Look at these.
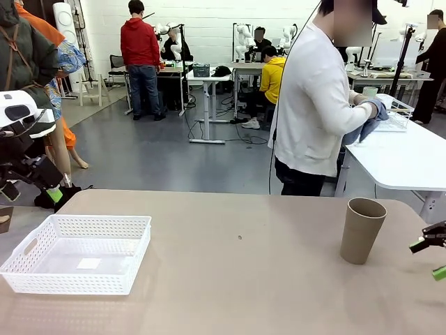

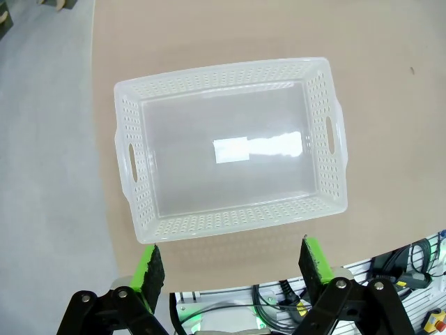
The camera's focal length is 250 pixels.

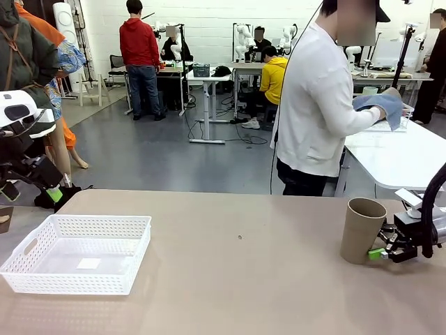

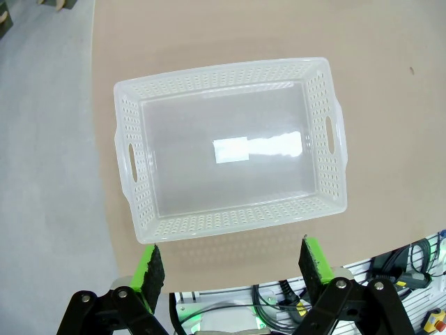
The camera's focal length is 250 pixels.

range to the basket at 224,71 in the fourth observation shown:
314 mm
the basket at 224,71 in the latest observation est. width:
213 mm
